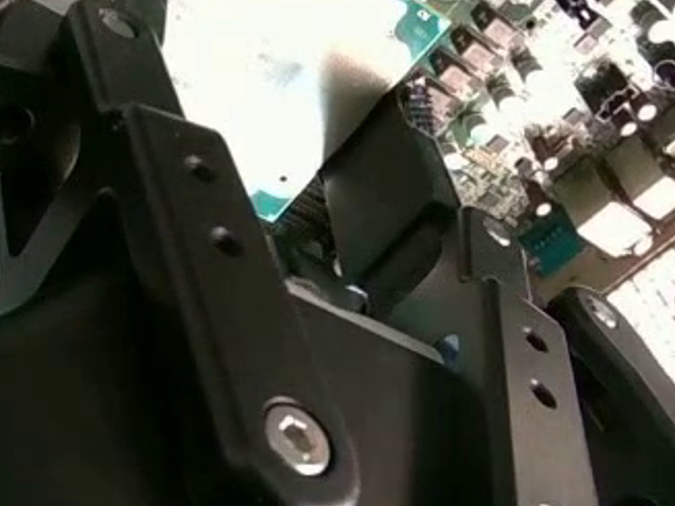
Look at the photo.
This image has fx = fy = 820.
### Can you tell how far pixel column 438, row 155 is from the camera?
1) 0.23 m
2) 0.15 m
2

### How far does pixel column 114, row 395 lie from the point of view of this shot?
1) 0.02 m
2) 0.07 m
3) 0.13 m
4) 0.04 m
2

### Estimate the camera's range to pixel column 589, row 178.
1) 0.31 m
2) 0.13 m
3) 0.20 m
1

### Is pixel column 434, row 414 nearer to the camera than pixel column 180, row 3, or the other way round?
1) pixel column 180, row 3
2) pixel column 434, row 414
2

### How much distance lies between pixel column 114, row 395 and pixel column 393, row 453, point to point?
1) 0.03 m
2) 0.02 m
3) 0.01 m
1

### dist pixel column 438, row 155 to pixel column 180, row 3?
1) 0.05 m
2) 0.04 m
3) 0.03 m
1

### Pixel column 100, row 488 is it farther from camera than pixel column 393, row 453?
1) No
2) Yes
1

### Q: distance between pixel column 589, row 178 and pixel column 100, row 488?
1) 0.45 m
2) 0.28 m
2

